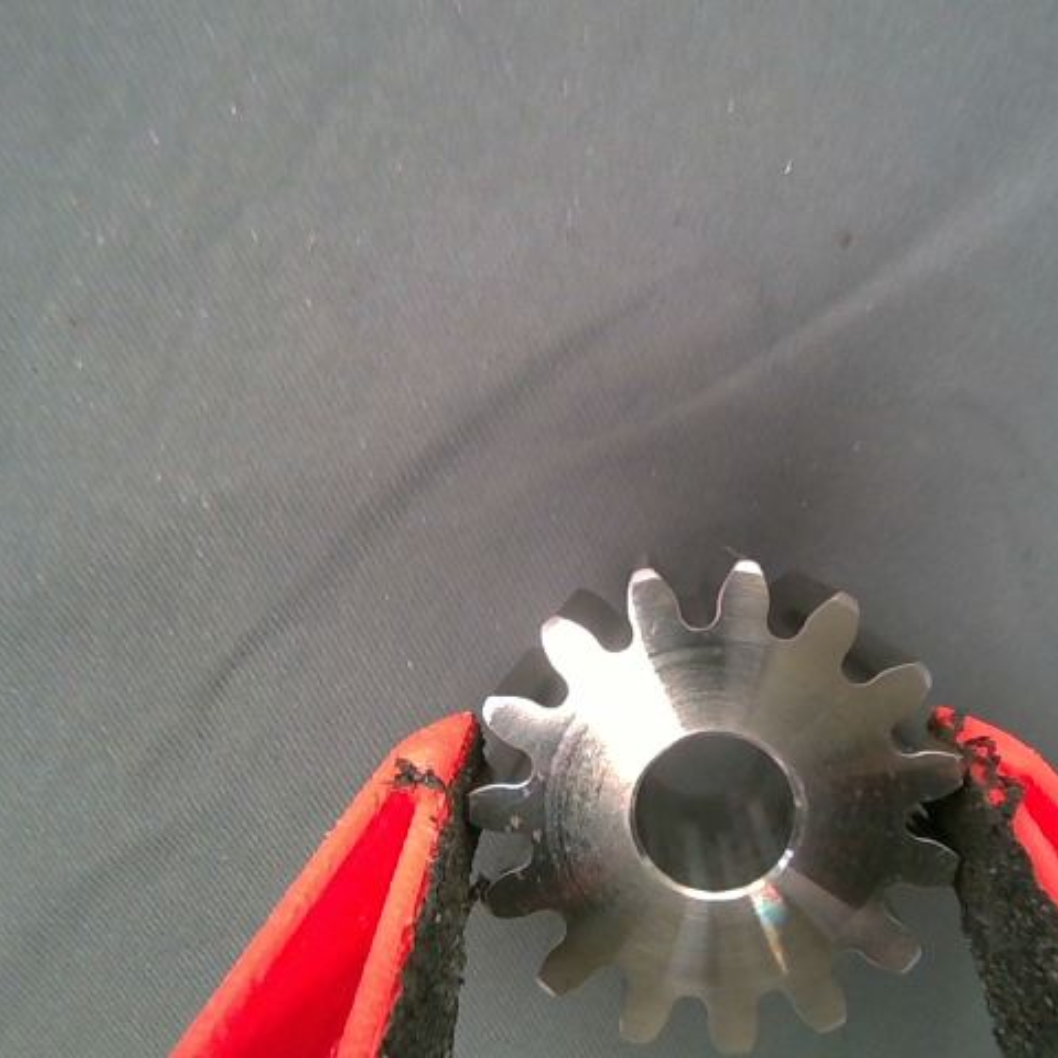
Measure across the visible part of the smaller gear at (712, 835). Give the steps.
Physical span ≈ 4.3 cm
Opposite edges: (693, 997), (746, 561)
Span in pixels = √((746 − 693)² + (997 − 561)²) = 439 px
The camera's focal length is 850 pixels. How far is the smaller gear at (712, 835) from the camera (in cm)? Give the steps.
Distance = focal length × physical span ÷ span in pixels = 850 × 4.3 ÷ 439 = 8.3 cm
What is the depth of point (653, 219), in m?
0.125
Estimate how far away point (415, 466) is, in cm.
13.0
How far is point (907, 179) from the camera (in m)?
0.125
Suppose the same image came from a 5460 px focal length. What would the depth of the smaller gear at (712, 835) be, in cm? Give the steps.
Distance = focal length × physical span ÷ span in pixels = 5460 × 4.3 ÷ 439 = 53.5 cm
